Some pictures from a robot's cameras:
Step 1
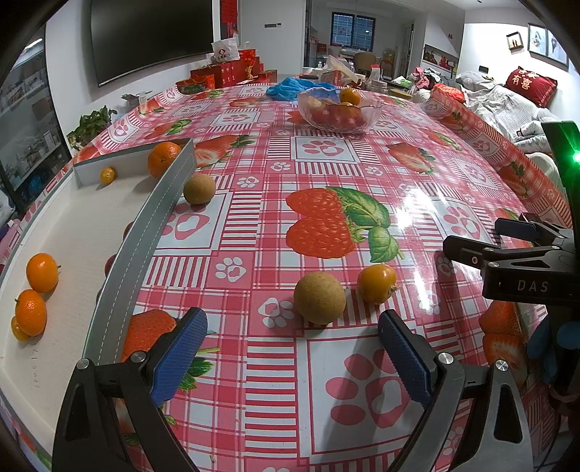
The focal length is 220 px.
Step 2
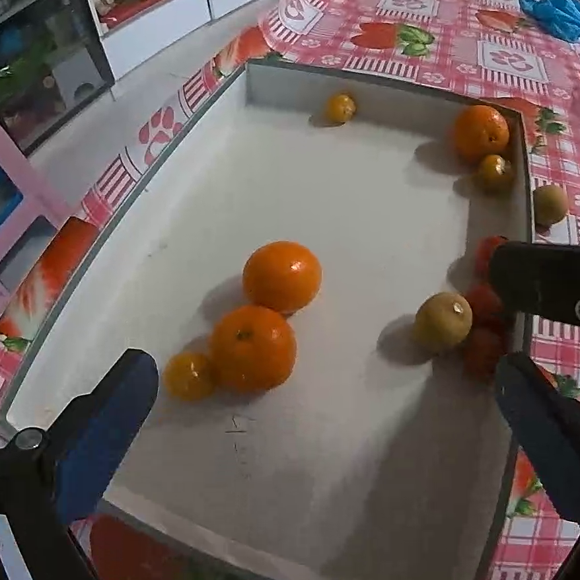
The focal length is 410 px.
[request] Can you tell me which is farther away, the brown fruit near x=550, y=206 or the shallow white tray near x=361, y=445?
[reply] Ranking the brown fruit near x=550, y=206 and the shallow white tray near x=361, y=445 by depth, the farther comes out as the brown fruit.
